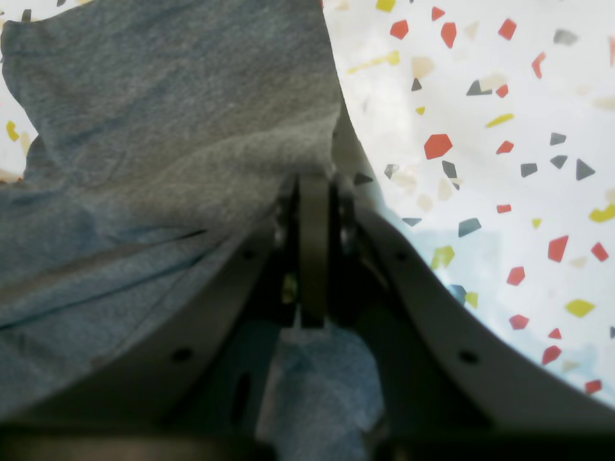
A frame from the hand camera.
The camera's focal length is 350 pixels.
1. How far off is the spot at pixel (x=122, y=123) from whoever took this picture?
about 18.7 cm
2. Is it the case that the spot at pixel (x=314, y=271) is closer to the camera than the spot at pixel (x=579, y=257)?
yes
3. The spot at pixel (x=113, y=243) is how far from the camera?
about 19.2 cm
4. how far away is the spot at pixel (x=80, y=37) from the camera in this shot
about 19.1 cm
5. Where along the depth axis is the spot at pixel (x=139, y=25), counting from the camera?
about 18.4 cm
6. How far is the spot at pixel (x=579, y=257) to the spot at pixel (x=80, y=37)?
about 28.5 cm
7. How far would I have to move to get from the spot at pixel (x=122, y=123) to the spot at pixel (x=95, y=199) in a straight line?
about 4.2 cm
8. How far from the camera would you say the spot at pixel (x=95, y=199) is?
about 18.7 cm
